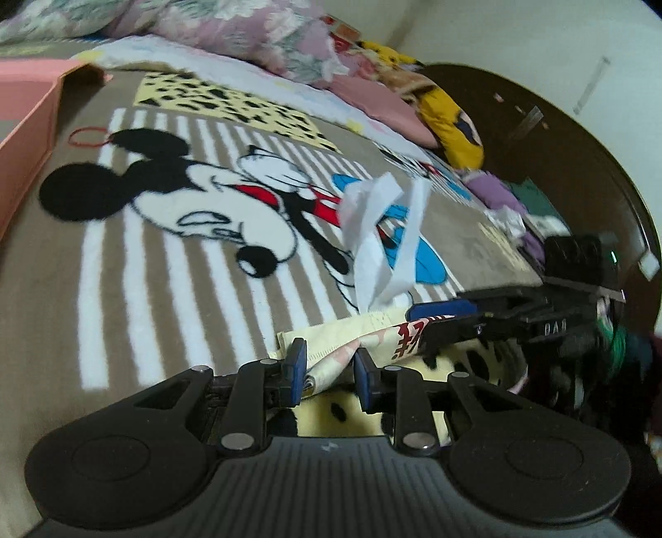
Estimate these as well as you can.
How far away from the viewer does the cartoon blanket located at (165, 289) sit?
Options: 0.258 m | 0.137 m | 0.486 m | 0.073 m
0.137 m
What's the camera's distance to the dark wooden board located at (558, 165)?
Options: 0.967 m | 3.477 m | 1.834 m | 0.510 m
0.967 m
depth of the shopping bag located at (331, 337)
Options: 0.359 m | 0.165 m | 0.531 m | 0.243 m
0.165 m
